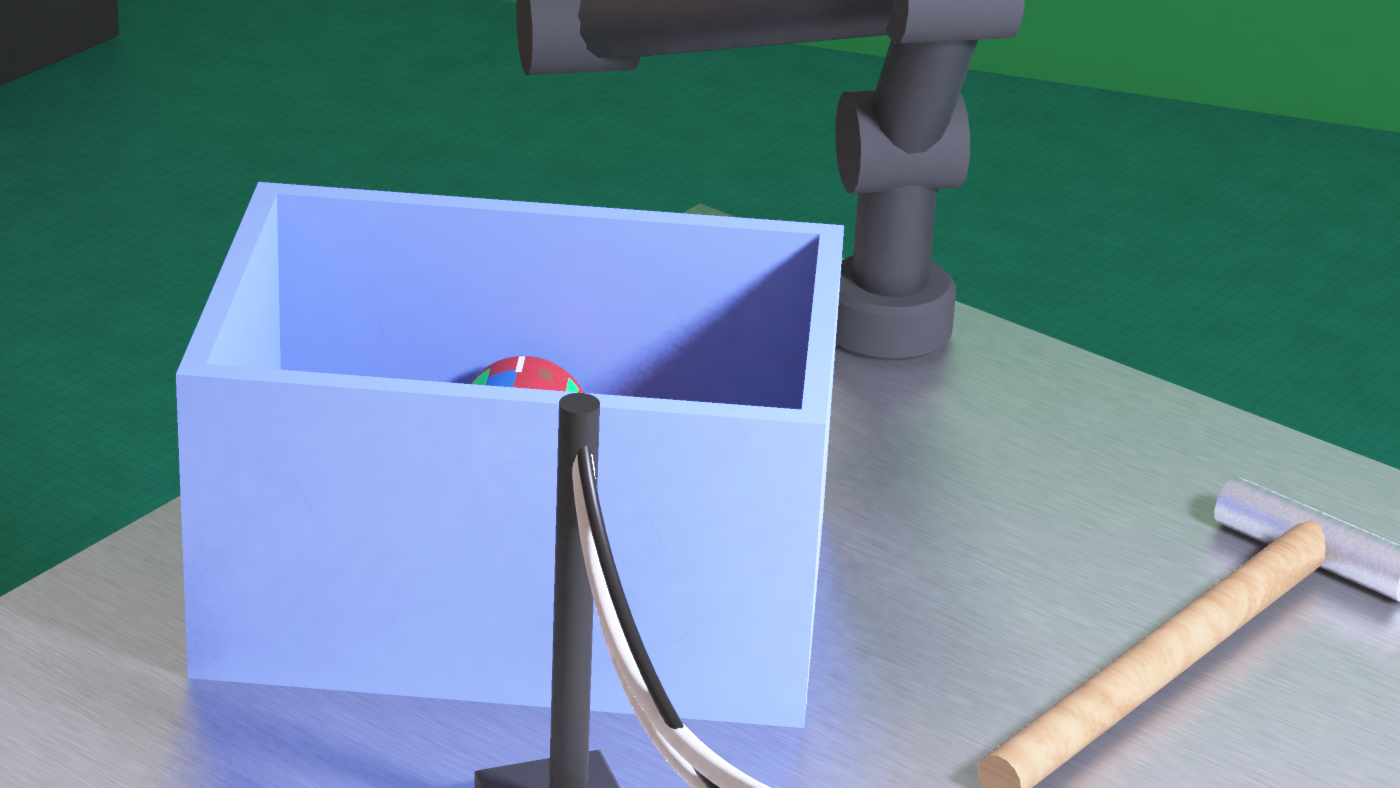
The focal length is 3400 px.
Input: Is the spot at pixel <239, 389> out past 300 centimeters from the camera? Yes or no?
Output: No
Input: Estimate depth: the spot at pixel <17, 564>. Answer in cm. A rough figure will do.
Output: 335 centimeters
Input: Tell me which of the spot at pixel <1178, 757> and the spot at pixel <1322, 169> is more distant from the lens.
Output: The spot at pixel <1322, 169>
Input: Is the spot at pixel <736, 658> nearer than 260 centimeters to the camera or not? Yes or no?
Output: Yes
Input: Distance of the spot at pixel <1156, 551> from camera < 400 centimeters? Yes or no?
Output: Yes
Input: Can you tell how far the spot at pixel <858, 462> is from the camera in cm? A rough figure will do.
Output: 185 centimeters
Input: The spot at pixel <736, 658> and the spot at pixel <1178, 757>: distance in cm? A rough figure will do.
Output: 22 centimeters
